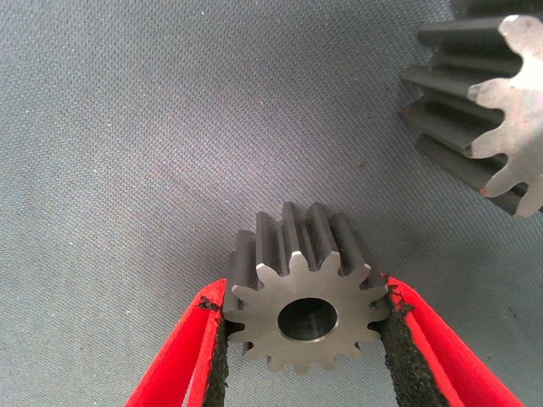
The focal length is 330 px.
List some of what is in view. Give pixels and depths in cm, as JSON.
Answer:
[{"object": "smaller gear", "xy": [305, 309], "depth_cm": 9.0}]

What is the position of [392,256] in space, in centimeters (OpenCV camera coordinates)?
(3.7, 1.8, 10.4)

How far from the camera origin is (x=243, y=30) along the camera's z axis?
0.07 m

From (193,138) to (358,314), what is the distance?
6.1cm

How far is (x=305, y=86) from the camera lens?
0.08 meters

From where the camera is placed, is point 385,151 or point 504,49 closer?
point 504,49

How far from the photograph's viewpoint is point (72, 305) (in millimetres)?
106

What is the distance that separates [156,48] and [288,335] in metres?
0.08

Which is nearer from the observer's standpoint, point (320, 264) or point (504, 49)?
point (504, 49)

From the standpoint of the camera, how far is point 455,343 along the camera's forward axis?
0.06 meters

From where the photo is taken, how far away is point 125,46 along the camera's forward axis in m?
0.07

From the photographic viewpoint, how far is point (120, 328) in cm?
11.2

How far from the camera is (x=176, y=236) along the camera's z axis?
0.10m

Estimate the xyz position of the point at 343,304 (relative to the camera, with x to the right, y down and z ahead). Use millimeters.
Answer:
(16, 25, 78)

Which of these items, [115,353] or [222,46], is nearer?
[222,46]

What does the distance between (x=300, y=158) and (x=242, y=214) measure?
2.4 cm

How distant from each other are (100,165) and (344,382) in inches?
4.79

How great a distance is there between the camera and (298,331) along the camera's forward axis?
84 mm
